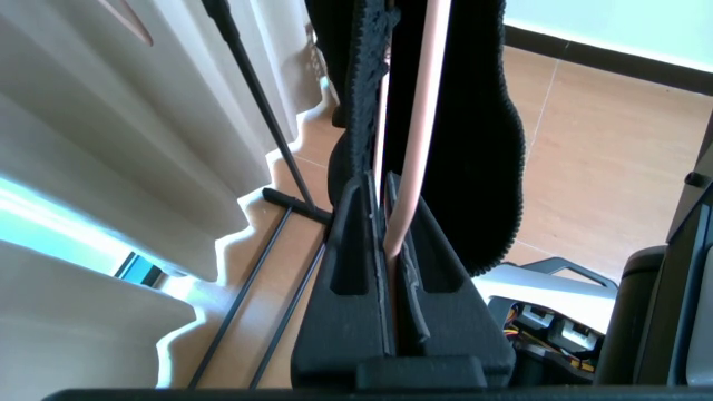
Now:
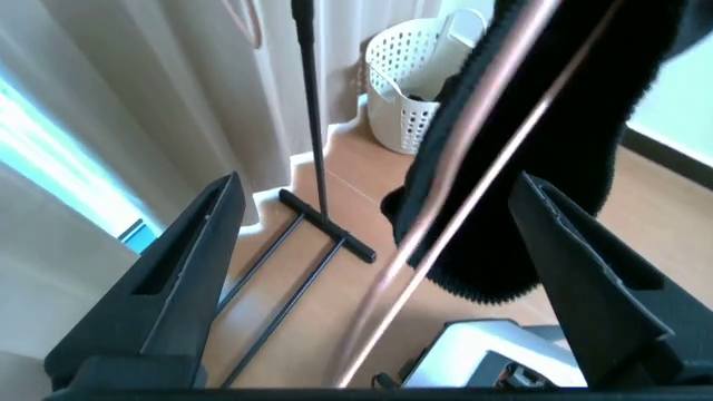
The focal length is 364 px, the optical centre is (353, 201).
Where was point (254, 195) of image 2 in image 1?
[238, 200]
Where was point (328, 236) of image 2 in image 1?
[319, 223]
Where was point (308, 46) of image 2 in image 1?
[234, 40]
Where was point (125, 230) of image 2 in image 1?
[120, 265]
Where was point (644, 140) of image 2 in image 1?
[611, 55]
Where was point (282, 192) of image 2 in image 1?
[265, 191]
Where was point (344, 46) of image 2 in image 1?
[289, 31]
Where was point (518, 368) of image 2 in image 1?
[525, 306]
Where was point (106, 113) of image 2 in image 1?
[57, 154]
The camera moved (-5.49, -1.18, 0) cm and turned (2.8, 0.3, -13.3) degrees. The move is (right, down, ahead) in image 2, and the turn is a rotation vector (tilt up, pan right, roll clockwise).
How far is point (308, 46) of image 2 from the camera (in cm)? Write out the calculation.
Same point in image 1: (234, 40)
Lens distortion: small
Corrected for the turn = (234, 40) rotated by (-2.8, -0.3, 13.3) degrees = (272, 38)
Parallax in x = 272 - 308 = -36 px
Pixels from centre = 272 - 353 = -81 px
Depth = (focal length * move right - pixels from centre * move ahead) / parallax = (364 * (-5.49) - (-81) * 0) / (-36) = (-1998.36 - 0) / (-36) = -1998.36 / (-36) = 55.5 cm
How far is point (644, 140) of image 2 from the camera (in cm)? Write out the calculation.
Same point in image 1: (611, 55)
Lens distortion: small
Corrected for the turn = (611, 55) rotated by (-2.8, -0.3, 13.3) degrees = (629, 137)
Parallax in x = 629 - 644 = -15 px
Pixels from centre = 629 - 353 = 276 px
Depth = (focal length * move right - pixels from centre * move ahead) / parallax = (364 * (-5.49) - 276 * 0) / (-15) = (-1998.36 - 0) / (-15) = -1998.36 / (-15) = 133.2 cm
